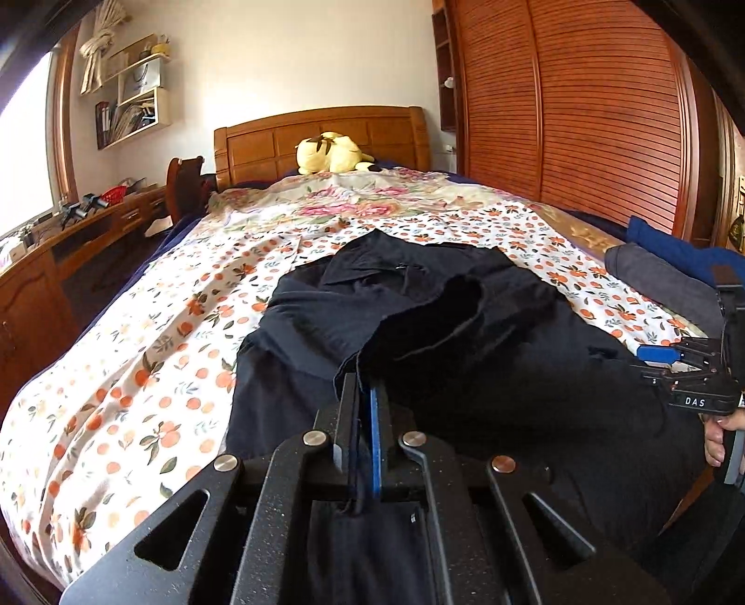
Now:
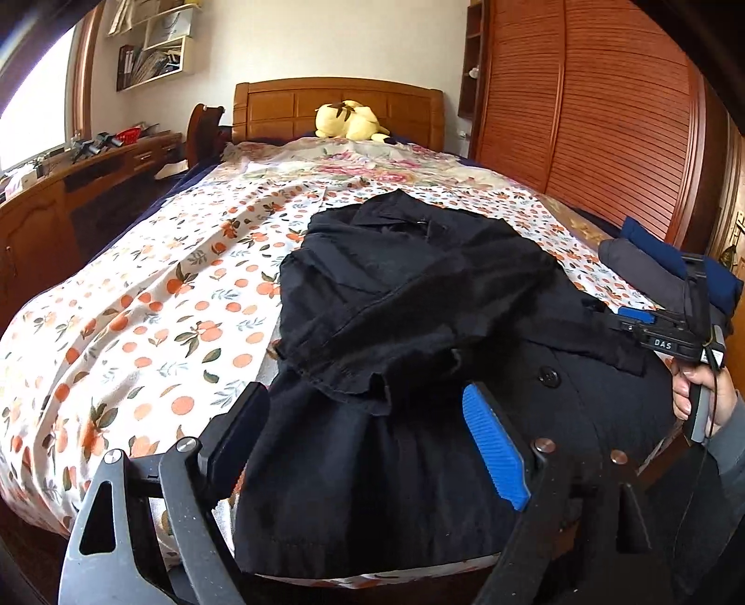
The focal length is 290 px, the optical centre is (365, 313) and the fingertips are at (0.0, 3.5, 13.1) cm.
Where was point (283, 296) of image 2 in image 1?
[235, 394]
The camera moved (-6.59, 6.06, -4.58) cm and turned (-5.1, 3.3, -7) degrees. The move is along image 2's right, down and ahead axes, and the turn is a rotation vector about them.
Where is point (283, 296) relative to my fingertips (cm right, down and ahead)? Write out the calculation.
Match in image 1: (235, 394)
Lens distortion: too large to triangulate
Estimated depth ≈ 30.6 cm
Right of the camera ≈ -9.0 cm
Down from the camera ≈ -1.8 cm
Offset = (right, down, depth) - fingertips = (-9.0, -1.8, 30.6) - (0.0, 3.5, 13.1) = (-9.0, -5.3, 17.5) cm
Between the fingers? no
